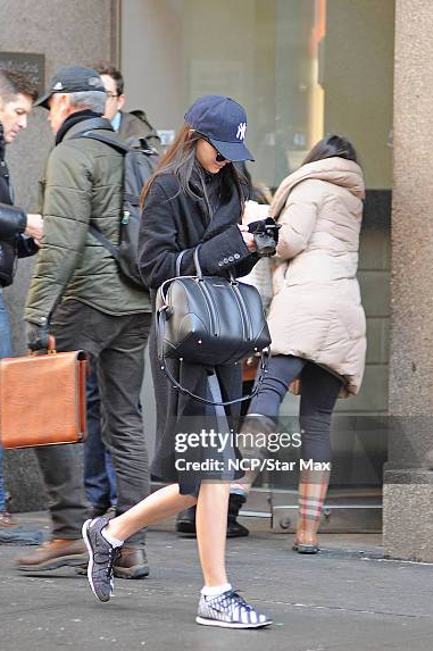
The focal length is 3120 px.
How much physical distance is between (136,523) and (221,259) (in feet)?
3.81

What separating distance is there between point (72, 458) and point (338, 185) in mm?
2497

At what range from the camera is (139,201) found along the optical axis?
13380 millimetres

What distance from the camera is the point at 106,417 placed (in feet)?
44.0

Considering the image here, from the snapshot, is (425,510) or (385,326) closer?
(425,510)

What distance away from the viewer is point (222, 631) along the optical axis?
35.2 ft

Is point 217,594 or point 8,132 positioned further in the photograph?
point 8,132

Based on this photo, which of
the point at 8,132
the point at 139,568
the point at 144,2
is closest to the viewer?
the point at 139,568

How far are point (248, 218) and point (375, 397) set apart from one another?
2666 mm

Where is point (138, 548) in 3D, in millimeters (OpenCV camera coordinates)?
(-326, 927, 12990)

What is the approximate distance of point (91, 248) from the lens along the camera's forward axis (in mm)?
13318

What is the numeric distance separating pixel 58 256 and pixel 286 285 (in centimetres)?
238

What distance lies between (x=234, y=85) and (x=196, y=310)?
8112 mm

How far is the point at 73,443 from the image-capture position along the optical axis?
12575mm

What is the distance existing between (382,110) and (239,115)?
22.3 feet

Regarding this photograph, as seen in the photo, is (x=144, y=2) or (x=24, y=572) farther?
(x=144, y=2)

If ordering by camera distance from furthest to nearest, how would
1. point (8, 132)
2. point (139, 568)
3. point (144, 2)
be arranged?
point (144, 2), point (8, 132), point (139, 568)

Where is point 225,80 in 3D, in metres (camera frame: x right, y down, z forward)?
(0.05, -1.46, 18.62)

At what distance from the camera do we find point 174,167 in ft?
37.0

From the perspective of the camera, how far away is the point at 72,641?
10.3m

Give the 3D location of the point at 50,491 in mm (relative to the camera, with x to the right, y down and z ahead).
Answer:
(-699, 699, 13153)

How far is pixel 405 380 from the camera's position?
15059 millimetres

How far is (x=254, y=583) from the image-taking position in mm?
12998
